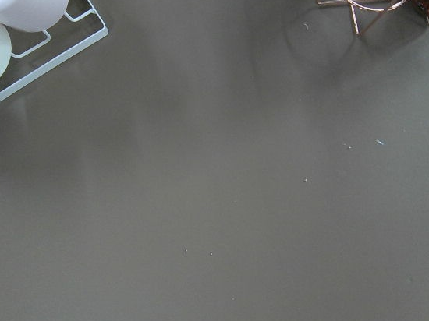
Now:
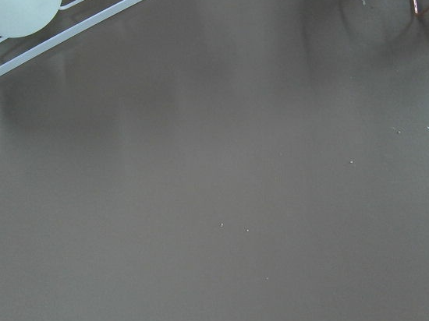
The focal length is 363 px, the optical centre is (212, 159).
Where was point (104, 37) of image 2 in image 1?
[62, 79]
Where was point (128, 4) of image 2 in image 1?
[82, 47]
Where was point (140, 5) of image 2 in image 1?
[93, 46]
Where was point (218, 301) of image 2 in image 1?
out of view
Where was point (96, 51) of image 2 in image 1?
[55, 94]
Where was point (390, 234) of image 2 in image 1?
[348, 246]
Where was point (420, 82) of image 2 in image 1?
[366, 98]
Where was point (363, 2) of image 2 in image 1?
[306, 27]
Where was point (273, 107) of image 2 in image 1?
[227, 133]
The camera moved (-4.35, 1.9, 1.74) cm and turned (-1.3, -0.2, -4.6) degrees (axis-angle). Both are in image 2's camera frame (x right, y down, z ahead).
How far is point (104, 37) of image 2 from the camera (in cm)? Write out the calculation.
In image 1: (62, 79)
Lens distortion: small
With the camera's turn undone = (62, 79) rotated by (1.3, 0.2, 4.6) degrees = (70, 59)
Shift in x = 70 - 104 = -34 px
Pixels from centre = 70 - 212 = -142 px
Depth = (focal length * move right - pixels from centre * move ahead) / shift = (363 * (-4.35) - (-142) * 1.74) / (-34) = (-1579.05 - (-247.08)) / (-34) = -1331.97 / (-34) = 39.2 cm
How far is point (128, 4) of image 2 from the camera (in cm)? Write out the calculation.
In image 1: (82, 47)
Lens distortion: small
With the camera's turn undone = (82, 47) rotated by (1.3, 0.2, 4.6) degrees = (92, 28)
Shift in x = 92 - 128 = -36 px
Pixels from centre = 92 - 212 = -120 px
Depth = (focal length * move right - pixels from centre * move ahead) / shift = (363 * (-4.35) - (-120) * 1.74) / (-36) = (-1579.05 - (-208.8)) / (-36) = -1370.25 / (-36) = 38.1 cm
